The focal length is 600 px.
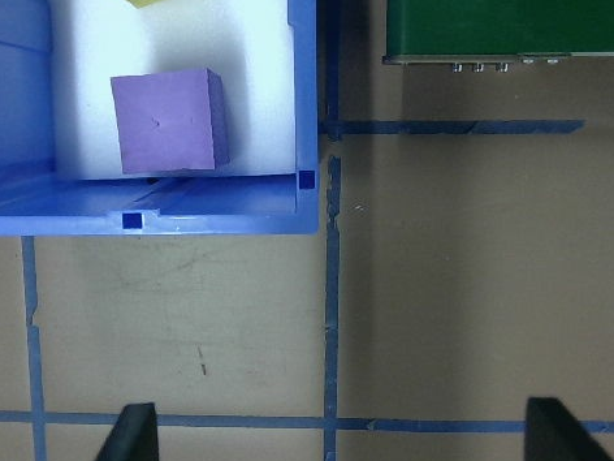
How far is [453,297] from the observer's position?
0.473 meters

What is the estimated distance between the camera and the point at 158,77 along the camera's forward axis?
357mm

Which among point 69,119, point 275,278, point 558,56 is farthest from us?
point 275,278

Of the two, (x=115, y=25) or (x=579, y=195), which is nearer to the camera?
(x=115, y=25)

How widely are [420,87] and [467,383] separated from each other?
0.770ft

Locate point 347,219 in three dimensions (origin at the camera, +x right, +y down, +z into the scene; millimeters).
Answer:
(31, -9, 463)

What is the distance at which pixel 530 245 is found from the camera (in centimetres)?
46.3

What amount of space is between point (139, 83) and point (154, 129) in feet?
0.094

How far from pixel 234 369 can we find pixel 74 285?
0.145m

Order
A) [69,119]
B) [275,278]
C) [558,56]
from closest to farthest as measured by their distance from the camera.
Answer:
[558,56] → [69,119] → [275,278]

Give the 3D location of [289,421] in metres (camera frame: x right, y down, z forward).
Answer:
(-0.015, 0.155, 0.499)

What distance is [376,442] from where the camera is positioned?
501 mm

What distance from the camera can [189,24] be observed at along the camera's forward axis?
0.407m

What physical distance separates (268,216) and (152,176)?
135 mm

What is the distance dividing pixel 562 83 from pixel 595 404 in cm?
25.2

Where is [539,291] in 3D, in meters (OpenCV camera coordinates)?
(0.178, 0.046, 0.470)

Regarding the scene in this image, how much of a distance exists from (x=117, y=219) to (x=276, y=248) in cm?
16.3

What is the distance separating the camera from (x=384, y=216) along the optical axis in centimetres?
46.1

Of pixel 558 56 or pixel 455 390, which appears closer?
pixel 558 56

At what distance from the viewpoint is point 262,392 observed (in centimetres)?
49.5

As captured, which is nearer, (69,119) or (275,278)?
(69,119)

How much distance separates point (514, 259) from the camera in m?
0.465

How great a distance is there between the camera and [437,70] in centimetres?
43.7
